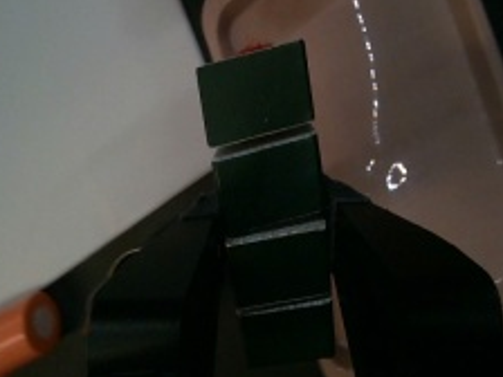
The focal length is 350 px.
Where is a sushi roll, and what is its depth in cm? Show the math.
Pixel: (261, 185)
Edges: (220, 213), (327, 197)
Span in the image = √((327 − 220)² + (213 − 197)²) = 108 px
True span ≈ 3.4 cm
Distance from the camera = focal length × true span / span in the image = 350 × 3.4 / 108 = 11.0 cm
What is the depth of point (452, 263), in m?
0.080
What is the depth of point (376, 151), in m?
0.223
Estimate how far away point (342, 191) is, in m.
0.123
